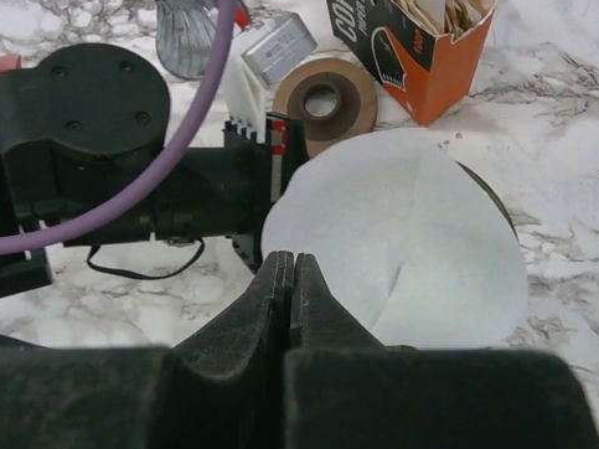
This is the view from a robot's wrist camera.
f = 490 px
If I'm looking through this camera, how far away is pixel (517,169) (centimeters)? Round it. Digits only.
41
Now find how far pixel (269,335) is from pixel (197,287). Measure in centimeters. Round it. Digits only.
39
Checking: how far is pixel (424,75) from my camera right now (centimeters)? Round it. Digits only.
35
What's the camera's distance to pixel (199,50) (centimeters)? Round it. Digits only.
51
